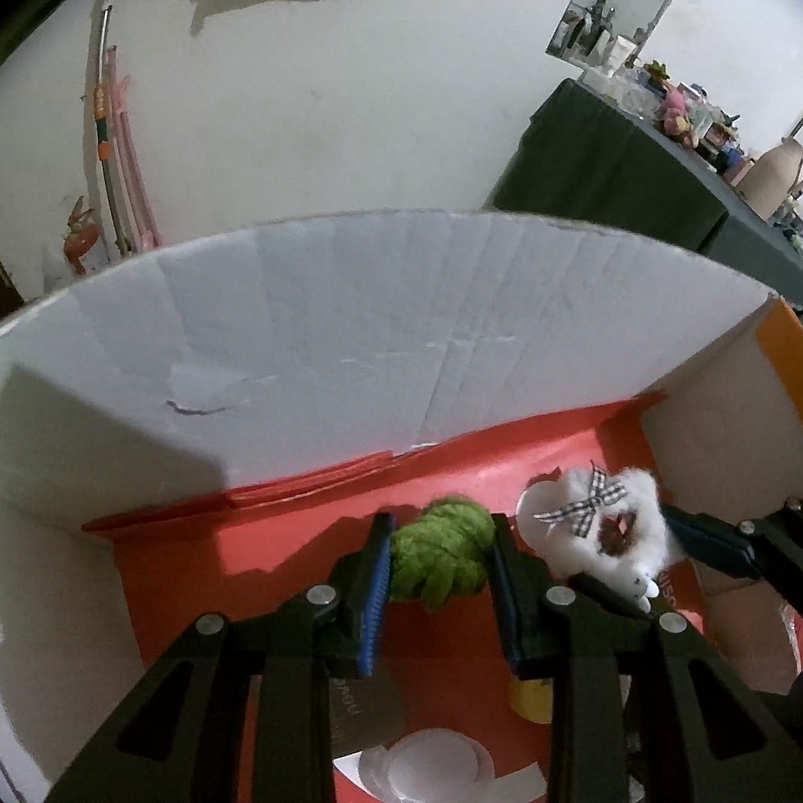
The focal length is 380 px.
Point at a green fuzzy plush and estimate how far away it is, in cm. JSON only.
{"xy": [437, 556], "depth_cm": 10.0}
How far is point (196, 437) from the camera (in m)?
0.076
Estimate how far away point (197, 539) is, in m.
0.115
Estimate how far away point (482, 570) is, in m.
0.101
